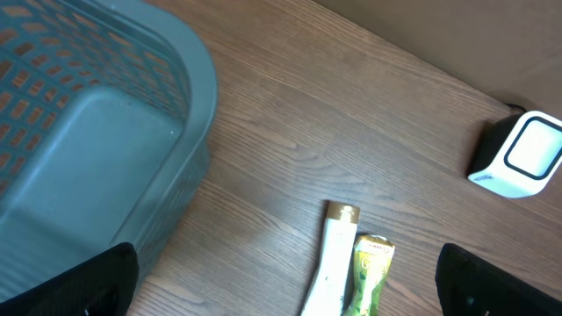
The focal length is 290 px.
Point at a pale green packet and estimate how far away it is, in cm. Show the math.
Location: (373, 251)
Opposite edges: (353, 274), (384, 279)
Size in pixels = √((384 − 353)² + (279 − 274)²) = 31 px
True size ≈ 4.5 cm
Depth = focal length × true size / size in pixels = 290 × 4.5 / 31 = 42.1 cm
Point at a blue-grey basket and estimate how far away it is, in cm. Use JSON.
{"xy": [108, 87], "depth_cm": 44.2}
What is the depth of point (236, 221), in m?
0.451
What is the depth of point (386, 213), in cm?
47.0
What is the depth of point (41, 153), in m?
0.426
